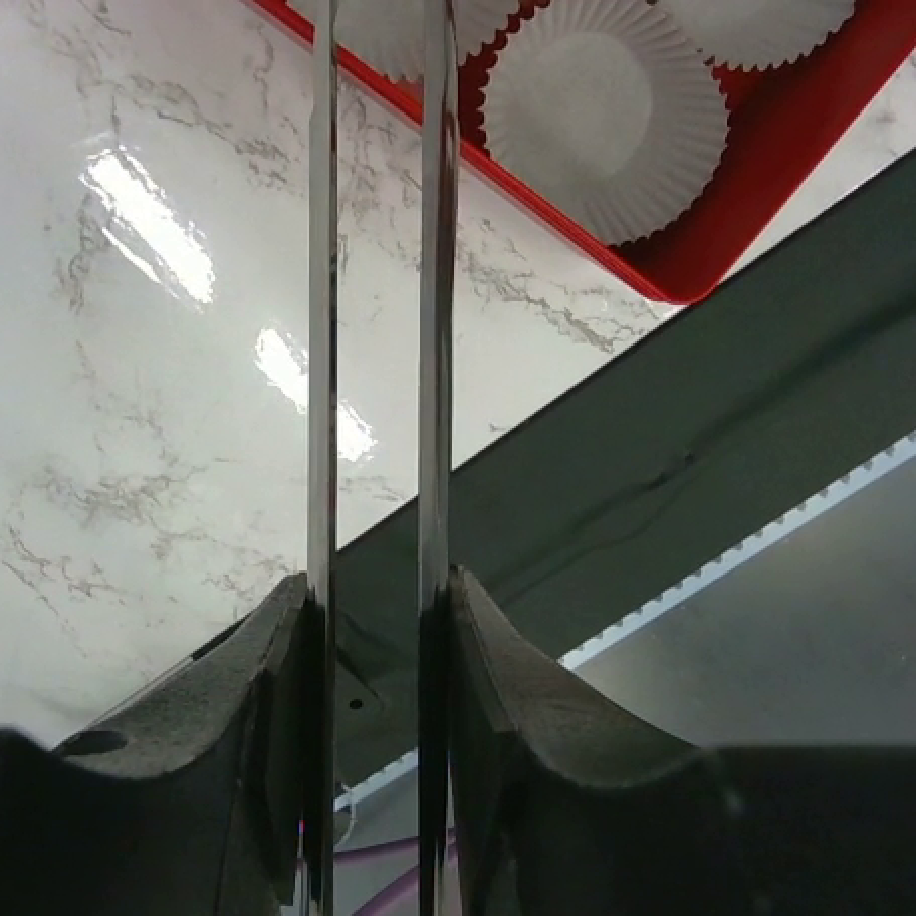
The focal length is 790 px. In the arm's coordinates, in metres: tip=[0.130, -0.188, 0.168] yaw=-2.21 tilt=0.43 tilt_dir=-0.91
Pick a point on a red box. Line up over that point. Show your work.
Red box: at (790, 111)
Where the gripper would land: (376, 584)
Offset right in the picture ≈ 0.141 m
Offset up in the picture ≈ 0.079 m
Picture right, in the arm's axes = (cos(yaw), sin(yaw)) = (cos(-2.21), sin(-2.21)) = (-0.597, -0.803)
Picture up, in the arm's axes = (-sin(yaw), cos(yaw)) = (0.803, -0.597)
Move = offset right · picture right + offset up · picture up = 0.141 · (-0.597, -0.803) + 0.079 · (0.803, -0.597) = (-0.021, -0.160) m
New position = tip + move = (0.130, -0.188) + (-0.021, -0.160) = (0.109, -0.348) m
Distance to move = √((-0.021)² + (-0.160)²) = 0.161 m
Lined up already (within 0.02 m)? 0.161 ≥ 0.02, so no
